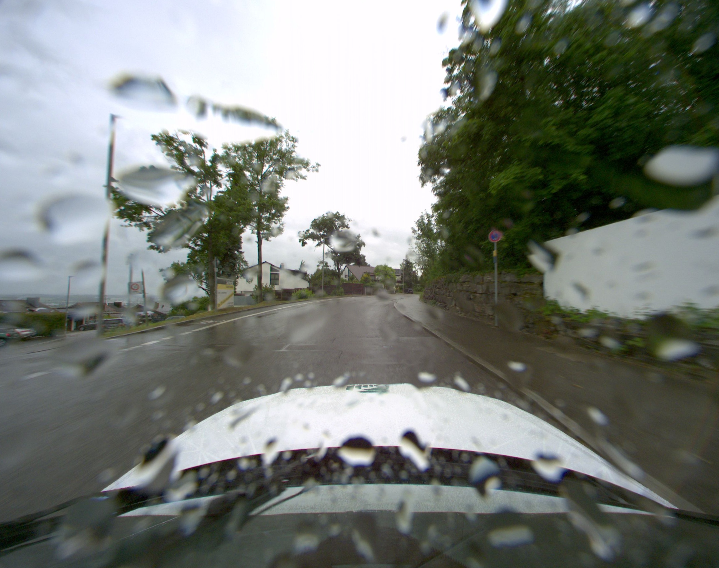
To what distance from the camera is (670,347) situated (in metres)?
4.28

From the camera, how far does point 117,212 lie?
44.5ft

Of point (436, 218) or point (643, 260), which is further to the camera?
point (436, 218)

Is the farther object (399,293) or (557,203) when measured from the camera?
(399,293)

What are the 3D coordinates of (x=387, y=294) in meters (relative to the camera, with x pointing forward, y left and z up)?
(55.29, -4.73, -2.44)

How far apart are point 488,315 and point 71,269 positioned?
19745 millimetres

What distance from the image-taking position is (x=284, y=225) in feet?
75.0

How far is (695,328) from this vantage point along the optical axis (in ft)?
14.6

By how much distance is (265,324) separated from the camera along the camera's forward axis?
36.1 feet

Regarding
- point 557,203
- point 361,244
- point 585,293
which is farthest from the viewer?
point 361,244

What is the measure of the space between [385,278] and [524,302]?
57517mm

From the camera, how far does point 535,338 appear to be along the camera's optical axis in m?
6.78

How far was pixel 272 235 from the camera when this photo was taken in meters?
23.1

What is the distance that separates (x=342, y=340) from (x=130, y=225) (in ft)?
51.4

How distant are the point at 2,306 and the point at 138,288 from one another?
45534 millimetres

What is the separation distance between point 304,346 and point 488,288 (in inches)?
306

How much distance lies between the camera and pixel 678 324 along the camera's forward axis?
454cm

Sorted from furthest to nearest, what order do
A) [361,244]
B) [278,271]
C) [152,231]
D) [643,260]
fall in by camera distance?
[278,271]
[361,244]
[152,231]
[643,260]

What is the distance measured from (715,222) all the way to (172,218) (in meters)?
20.0

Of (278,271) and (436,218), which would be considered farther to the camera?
(278,271)

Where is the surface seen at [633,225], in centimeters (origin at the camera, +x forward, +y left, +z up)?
(603, -602, 127)

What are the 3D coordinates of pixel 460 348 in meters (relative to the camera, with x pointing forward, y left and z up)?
(6.12, -2.17, -1.48)

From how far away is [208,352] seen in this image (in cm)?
614
